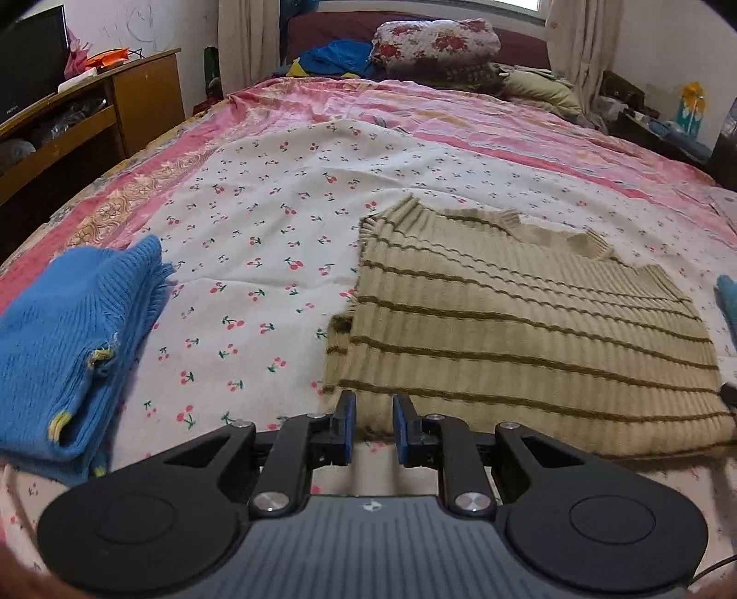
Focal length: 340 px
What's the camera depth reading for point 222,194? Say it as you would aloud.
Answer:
Thirty-nine centimetres.
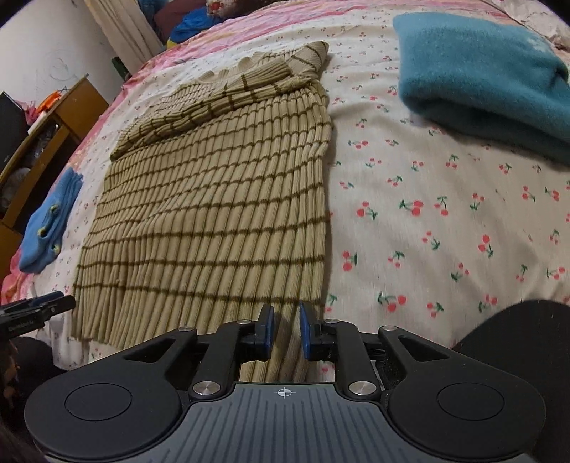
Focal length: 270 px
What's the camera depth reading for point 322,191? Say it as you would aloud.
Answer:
Nineteen centimetres.
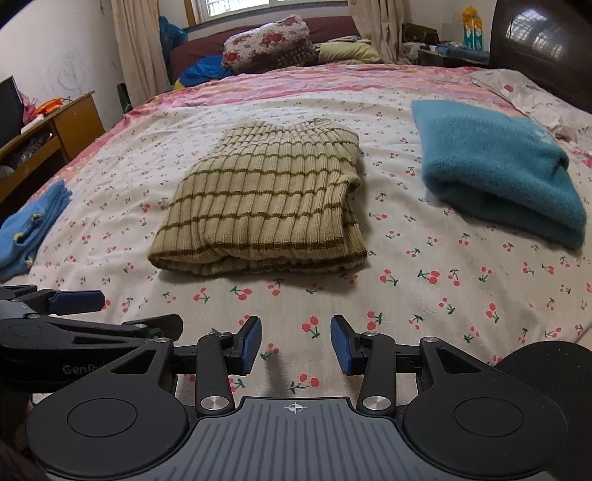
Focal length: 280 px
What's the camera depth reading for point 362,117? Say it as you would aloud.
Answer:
Forty-seven centimetres.
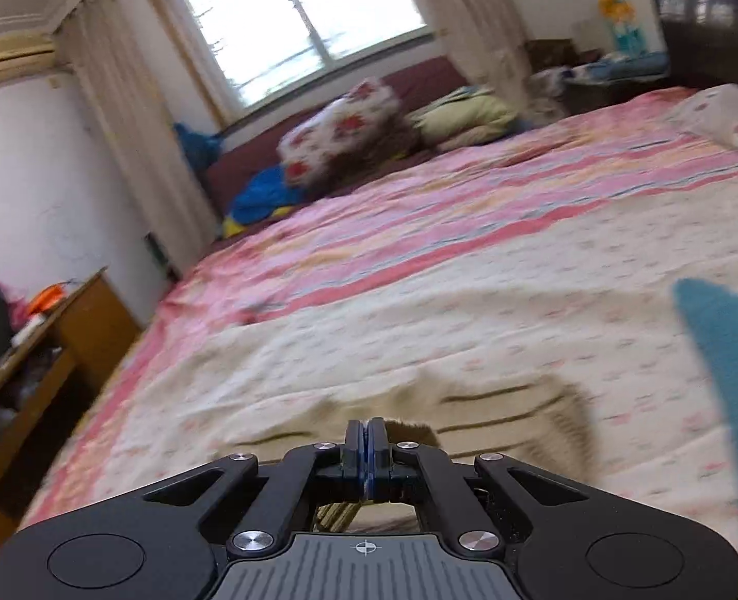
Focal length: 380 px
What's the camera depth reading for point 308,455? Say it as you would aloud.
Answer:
Nine centimetres.
